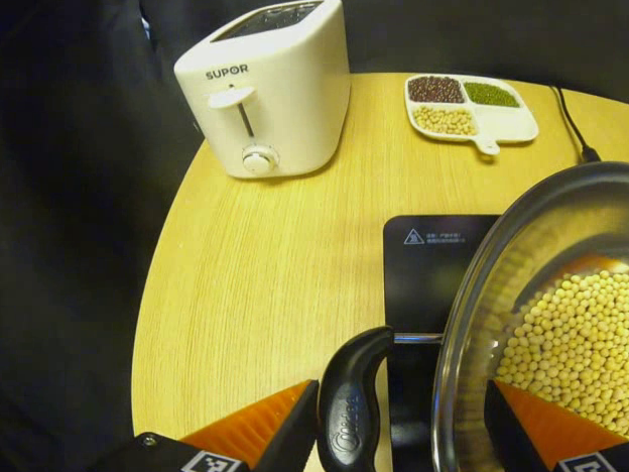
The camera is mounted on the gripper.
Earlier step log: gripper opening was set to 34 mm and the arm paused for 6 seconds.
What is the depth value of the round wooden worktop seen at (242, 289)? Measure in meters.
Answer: about 0.276 m
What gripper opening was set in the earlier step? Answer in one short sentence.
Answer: The gripper opening was set to 34 mm.
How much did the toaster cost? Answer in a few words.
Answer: Can't tell from the photo.
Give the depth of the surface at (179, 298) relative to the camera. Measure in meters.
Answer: about 0.285 m
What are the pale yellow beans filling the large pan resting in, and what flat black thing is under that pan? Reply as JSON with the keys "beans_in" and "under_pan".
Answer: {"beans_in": "metal pan", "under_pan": "black cooktop"}
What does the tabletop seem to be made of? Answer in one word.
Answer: Wood
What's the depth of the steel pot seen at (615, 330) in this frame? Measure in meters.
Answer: about 0.141 m
